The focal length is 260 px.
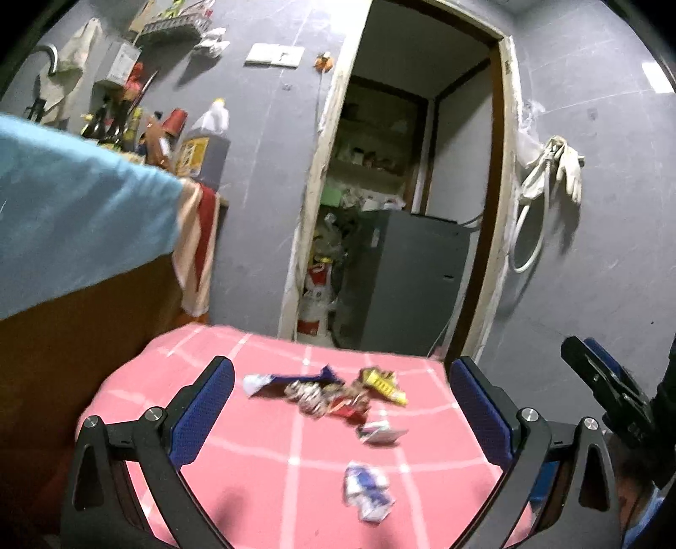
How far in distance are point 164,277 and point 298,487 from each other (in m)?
0.363

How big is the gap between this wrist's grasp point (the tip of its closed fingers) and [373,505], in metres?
0.148

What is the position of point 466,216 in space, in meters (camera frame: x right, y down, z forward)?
(0.720, -0.386, 1.314)

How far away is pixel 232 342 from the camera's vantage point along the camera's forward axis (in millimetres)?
372

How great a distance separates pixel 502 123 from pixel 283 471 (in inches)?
50.40

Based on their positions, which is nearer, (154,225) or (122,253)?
(122,253)

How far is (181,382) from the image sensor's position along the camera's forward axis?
0.776 ft

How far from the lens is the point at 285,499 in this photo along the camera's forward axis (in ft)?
0.484

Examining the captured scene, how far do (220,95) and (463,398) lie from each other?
87.6 centimetres

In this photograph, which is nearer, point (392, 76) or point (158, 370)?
point (158, 370)

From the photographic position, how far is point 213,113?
1.553 feet

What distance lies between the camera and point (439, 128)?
66.05 inches

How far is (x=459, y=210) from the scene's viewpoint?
1.395 m

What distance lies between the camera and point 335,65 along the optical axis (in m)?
0.602

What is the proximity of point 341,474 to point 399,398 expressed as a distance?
160mm

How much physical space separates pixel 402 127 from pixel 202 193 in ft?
6.569

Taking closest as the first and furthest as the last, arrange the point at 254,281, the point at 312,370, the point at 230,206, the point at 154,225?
1. the point at 154,225
2. the point at 312,370
3. the point at 230,206
4. the point at 254,281

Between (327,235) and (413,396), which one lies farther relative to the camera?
(327,235)

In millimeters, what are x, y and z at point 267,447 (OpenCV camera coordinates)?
(-68, 153, 202)

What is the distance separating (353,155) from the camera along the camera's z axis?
6.181 feet

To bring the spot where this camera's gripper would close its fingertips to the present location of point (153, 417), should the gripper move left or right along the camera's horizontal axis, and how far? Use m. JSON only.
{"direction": "left", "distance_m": 0.059}

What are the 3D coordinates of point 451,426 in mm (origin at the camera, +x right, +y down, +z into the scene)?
(140, 178, 270)

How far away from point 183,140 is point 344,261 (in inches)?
49.73

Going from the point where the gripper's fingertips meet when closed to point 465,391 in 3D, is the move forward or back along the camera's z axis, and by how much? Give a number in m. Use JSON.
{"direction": "back", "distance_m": 0.042}

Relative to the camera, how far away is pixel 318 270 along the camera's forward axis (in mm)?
1668

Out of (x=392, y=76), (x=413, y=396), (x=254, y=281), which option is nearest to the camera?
(x=413, y=396)

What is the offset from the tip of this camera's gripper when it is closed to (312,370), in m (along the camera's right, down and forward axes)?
(-0.042, 0.095, 0.245)
